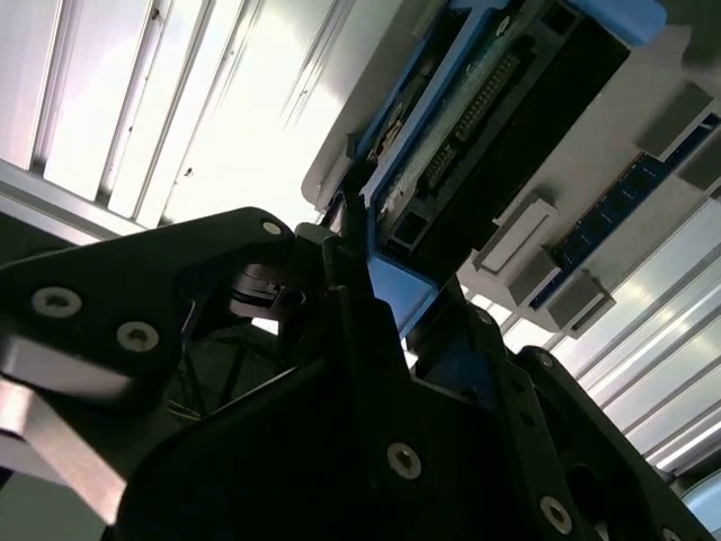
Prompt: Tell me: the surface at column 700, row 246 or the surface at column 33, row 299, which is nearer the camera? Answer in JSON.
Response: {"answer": "surface at column 33, row 299"}

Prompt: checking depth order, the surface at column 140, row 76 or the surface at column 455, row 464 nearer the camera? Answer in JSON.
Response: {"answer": "surface at column 455, row 464"}

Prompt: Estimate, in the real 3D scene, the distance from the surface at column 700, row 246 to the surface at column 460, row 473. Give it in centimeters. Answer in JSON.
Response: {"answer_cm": 30.1}

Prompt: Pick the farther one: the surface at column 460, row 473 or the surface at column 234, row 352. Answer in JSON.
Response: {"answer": "surface at column 234, row 352"}

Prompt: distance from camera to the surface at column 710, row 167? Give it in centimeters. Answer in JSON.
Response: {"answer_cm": 24.2}

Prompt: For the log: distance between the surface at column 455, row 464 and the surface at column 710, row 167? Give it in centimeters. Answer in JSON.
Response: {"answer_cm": 25.8}

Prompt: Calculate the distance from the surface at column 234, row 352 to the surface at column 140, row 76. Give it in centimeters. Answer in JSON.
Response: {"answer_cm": 119.6}

